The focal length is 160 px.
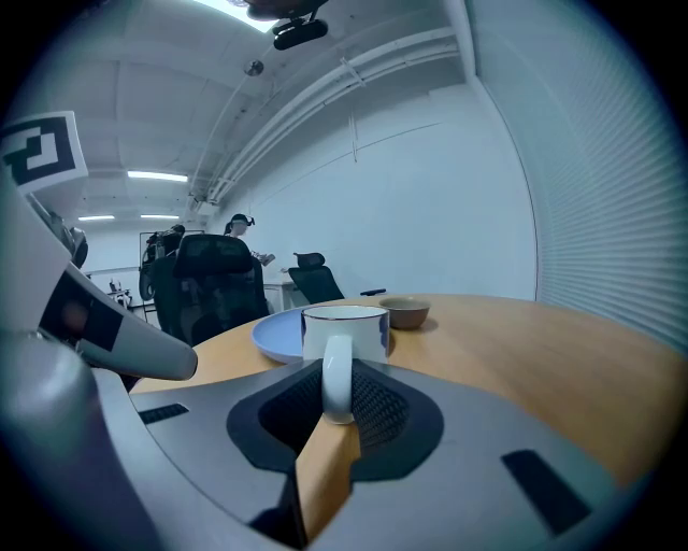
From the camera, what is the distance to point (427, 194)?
1.171 metres

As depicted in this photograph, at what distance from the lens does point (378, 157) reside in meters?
1.378

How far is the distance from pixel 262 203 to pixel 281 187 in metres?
0.545

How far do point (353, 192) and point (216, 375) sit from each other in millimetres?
1757

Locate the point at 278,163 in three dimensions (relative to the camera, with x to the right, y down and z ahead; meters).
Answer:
(-1.013, -1.909, 2.289)

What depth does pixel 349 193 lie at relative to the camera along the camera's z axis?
1.591m

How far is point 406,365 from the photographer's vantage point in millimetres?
196

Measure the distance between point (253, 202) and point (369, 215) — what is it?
8.179 feet

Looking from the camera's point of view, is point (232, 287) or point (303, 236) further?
point (303, 236)

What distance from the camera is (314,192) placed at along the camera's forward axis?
73.54 inches

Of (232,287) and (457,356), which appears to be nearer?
(457,356)

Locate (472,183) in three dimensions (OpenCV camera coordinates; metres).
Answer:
(1.030, -0.734, 0.954)

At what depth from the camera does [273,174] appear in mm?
2373

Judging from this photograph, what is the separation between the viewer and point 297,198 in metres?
2.050

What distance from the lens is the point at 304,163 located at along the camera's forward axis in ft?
6.408

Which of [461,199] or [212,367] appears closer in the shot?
[212,367]

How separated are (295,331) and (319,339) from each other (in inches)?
8.92

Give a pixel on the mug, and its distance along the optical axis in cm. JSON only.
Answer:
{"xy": [344, 326], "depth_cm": 11.0}
